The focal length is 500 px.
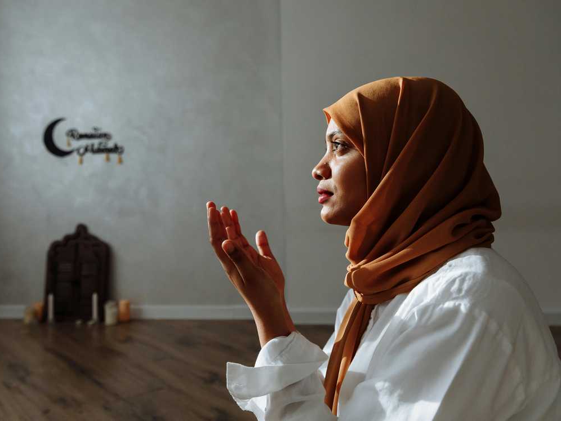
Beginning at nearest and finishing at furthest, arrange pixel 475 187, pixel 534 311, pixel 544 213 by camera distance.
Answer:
pixel 534 311
pixel 475 187
pixel 544 213

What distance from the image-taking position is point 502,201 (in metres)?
3.86

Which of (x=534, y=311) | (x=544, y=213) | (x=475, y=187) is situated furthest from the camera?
(x=544, y=213)

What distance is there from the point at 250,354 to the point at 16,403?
52.5 inches

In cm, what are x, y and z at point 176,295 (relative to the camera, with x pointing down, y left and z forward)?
(74, 91, 440)

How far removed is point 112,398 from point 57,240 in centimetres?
239

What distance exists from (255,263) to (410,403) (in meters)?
0.46

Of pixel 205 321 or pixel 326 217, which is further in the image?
pixel 205 321

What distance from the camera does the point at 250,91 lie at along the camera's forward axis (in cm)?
432

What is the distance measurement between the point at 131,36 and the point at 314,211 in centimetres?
223

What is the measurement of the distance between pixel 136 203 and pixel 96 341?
131 cm

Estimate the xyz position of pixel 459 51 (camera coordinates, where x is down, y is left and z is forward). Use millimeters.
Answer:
(-1221, -1379, 3892)

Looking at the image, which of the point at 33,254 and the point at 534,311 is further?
the point at 33,254

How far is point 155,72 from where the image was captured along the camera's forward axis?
4.40 m

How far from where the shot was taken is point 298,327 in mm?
3973

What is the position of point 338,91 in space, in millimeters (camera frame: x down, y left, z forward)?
(-955, -463, 4054)

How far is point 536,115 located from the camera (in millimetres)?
3849

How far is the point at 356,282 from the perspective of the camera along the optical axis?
42.0 inches

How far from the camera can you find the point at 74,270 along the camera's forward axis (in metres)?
4.41

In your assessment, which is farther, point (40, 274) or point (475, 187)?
point (40, 274)

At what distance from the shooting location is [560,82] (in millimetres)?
3838

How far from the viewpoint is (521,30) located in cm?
385

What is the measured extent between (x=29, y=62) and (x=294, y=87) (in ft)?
7.99
